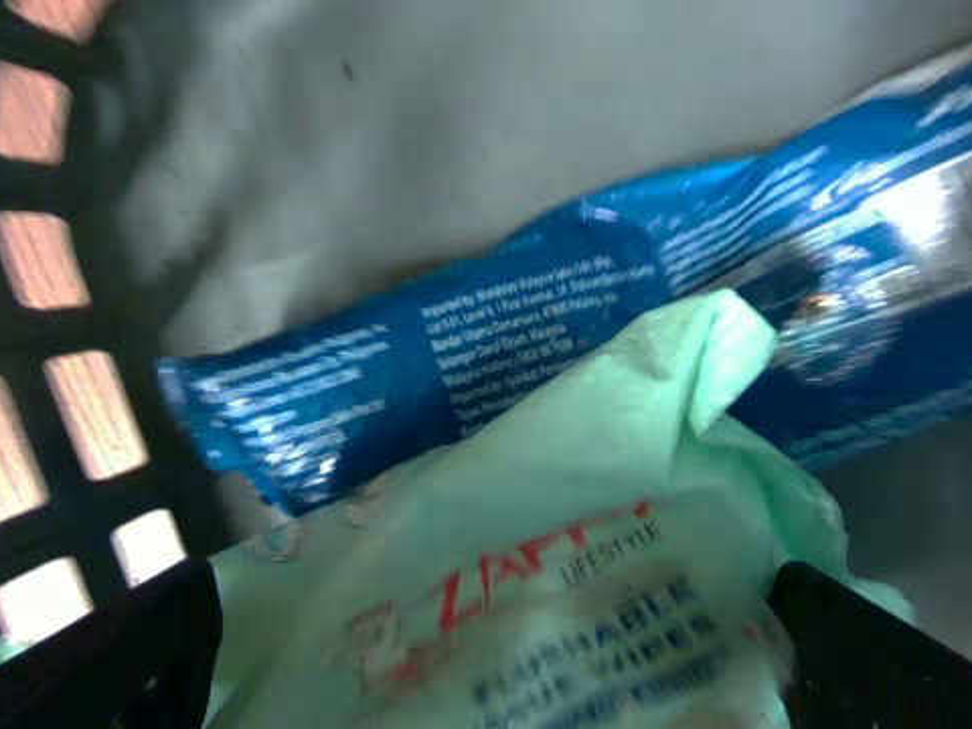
What is the up/down distance the TCP must travel in the tool frame to align with the blue packet?
4.5 cm up
side-to-side offset of the blue packet from fingertips
6.8 cm to the right
how much further does the gripper need to advance to be level with the blue packet
3.1 cm
